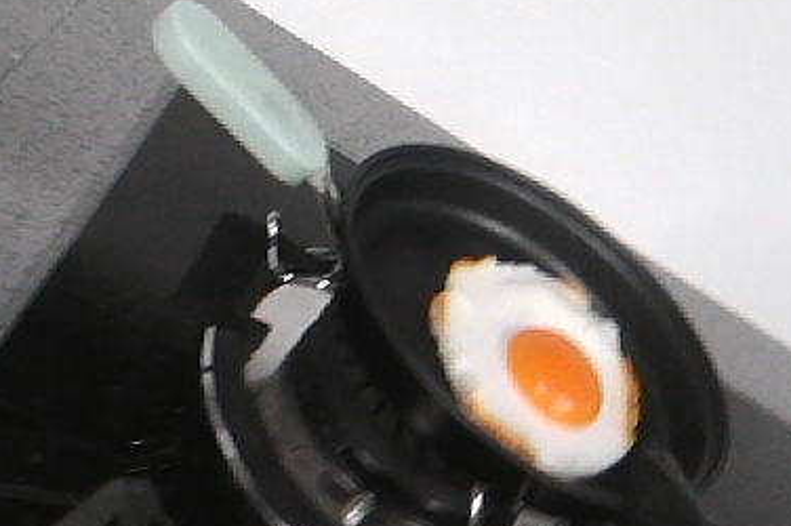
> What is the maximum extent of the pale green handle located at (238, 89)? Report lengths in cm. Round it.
7
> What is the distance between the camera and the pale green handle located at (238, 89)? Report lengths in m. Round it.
0.31
